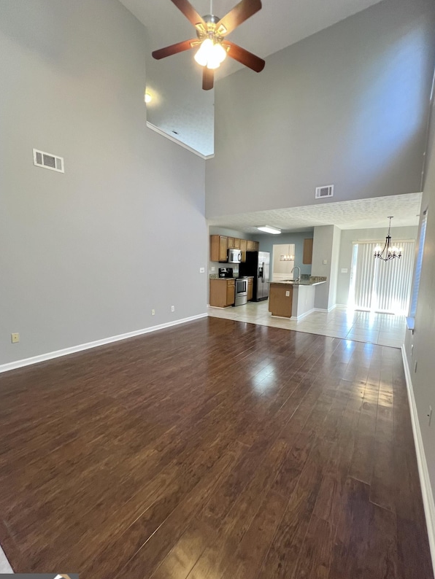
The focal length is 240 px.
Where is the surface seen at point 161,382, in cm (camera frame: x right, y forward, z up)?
(-65, 281, -108)

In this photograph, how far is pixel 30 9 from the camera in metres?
3.02

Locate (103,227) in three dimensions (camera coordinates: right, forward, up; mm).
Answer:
(-1842, 3964, 1000)

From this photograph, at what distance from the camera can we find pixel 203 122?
643 centimetres

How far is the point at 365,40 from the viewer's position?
406 cm

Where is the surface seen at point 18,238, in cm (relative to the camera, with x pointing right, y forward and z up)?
(-248, 307, 64)

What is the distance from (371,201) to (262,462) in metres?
4.43

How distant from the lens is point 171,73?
4.96m

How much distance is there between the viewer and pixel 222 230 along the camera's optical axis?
25.8 ft

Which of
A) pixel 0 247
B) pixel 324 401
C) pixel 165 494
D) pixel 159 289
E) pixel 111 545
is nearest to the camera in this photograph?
pixel 111 545

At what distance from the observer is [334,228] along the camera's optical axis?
6.65m

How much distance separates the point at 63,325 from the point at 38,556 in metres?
2.92

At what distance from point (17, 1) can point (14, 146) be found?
64.8 inches

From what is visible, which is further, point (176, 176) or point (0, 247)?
point (176, 176)

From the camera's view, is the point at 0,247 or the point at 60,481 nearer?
the point at 60,481

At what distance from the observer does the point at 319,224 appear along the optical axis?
21.6 ft

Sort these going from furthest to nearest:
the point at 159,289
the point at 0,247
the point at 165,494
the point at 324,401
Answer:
the point at 159,289
the point at 0,247
the point at 324,401
the point at 165,494

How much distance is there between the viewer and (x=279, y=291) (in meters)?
6.10

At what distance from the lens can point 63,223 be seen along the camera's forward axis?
348 cm

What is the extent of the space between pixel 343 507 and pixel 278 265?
30.4 ft

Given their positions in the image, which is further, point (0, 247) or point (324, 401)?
point (0, 247)

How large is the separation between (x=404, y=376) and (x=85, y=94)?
231 inches

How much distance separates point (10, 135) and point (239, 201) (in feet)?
12.8
